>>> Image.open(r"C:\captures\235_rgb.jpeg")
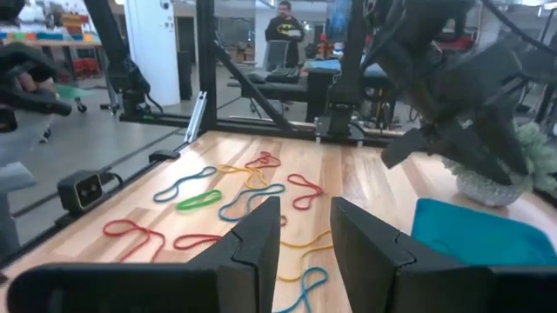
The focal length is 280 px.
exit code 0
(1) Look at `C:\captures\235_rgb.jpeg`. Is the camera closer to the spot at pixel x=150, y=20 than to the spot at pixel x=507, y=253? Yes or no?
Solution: No.
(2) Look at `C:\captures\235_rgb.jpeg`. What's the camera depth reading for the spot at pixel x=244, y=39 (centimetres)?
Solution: Around 351.0 cm.
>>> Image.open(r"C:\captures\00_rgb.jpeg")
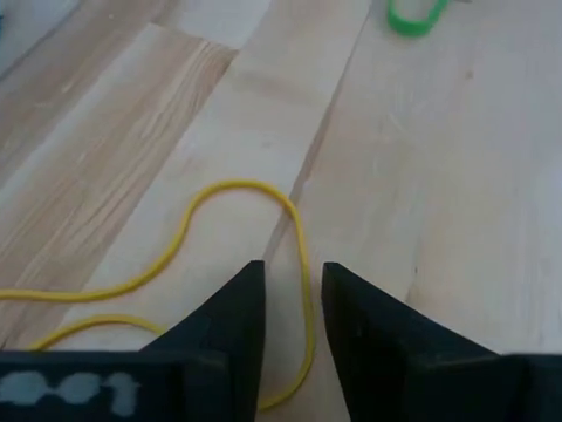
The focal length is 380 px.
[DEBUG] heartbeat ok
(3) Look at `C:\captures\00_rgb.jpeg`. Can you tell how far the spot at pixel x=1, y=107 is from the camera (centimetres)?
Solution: Around 10.9 cm.
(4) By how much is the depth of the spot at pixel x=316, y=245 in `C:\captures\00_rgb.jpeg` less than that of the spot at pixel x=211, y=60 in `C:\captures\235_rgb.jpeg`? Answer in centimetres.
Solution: 63.1 cm.
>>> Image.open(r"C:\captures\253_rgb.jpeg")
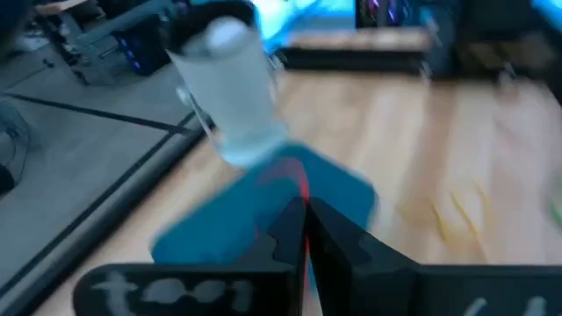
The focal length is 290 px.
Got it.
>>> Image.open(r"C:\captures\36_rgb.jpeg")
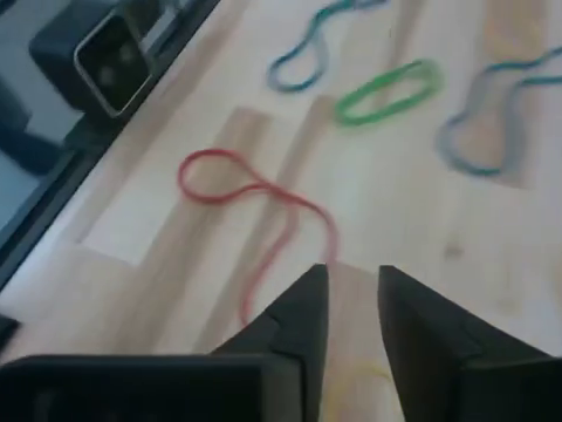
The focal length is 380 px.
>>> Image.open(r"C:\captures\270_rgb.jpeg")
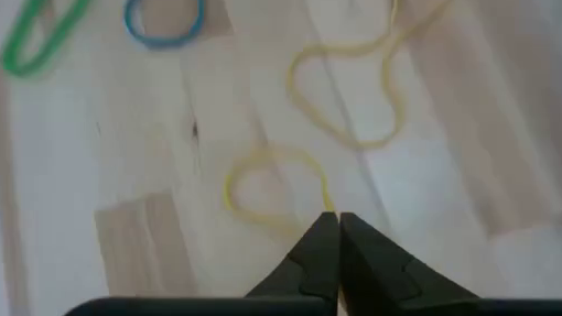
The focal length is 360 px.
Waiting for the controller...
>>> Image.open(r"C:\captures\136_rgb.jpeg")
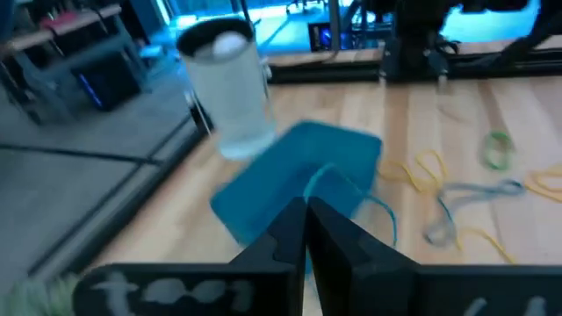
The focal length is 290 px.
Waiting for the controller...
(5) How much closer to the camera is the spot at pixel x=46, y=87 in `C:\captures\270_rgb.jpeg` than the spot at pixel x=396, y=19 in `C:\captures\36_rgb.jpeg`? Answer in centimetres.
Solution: 7.4 cm.
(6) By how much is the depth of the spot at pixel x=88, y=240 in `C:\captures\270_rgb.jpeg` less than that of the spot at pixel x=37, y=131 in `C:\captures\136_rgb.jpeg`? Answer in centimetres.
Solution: 287.1 cm.
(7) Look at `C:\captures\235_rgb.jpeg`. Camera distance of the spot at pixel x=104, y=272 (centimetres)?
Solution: Around 3.6 cm.
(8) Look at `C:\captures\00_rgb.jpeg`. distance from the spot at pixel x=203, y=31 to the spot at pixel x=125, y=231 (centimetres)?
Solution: Around 7.9 cm.
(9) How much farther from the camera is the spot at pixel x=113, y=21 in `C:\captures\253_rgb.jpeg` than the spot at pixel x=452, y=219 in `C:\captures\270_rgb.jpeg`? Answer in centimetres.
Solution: 254.1 cm.
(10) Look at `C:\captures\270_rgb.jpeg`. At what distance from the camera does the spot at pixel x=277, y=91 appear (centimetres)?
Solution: Around 19.0 cm.
